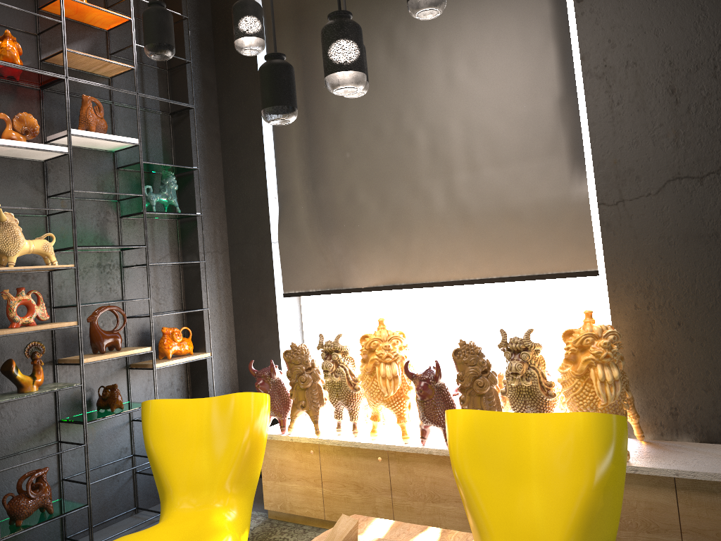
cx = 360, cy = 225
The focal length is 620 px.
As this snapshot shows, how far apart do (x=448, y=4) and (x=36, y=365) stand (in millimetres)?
3175

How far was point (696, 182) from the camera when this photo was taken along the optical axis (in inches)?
113

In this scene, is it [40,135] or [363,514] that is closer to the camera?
[363,514]

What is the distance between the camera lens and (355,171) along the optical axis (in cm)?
413

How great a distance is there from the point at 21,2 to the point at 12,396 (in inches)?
92.0

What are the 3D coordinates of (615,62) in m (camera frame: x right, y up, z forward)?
(1.25, 0.80, 3.06)

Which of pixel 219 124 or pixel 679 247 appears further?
pixel 219 124

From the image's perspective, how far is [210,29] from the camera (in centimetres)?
489

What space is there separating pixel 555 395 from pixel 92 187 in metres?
3.09

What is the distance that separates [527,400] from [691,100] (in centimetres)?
158

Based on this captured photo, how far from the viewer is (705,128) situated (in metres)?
2.84

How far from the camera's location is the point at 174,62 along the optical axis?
15.4 feet

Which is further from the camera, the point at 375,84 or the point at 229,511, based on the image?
the point at 375,84

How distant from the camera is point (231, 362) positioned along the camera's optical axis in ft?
15.3

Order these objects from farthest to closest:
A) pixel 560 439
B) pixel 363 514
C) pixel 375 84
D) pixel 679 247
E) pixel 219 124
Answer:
1. pixel 219 124
2. pixel 375 84
3. pixel 363 514
4. pixel 679 247
5. pixel 560 439

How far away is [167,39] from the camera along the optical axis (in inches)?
100

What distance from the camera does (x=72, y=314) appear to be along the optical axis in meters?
3.85

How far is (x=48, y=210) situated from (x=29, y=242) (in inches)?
14.5

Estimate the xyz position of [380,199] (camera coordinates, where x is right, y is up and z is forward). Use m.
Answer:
(0.13, 0.17, 4.03)

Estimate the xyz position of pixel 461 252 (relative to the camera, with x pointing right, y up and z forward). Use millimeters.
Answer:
(604, -163, 3725)

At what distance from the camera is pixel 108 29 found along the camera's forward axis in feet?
14.0

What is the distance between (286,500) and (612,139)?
2.70 meters

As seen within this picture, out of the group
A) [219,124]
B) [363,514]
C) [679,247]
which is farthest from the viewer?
[219,124]
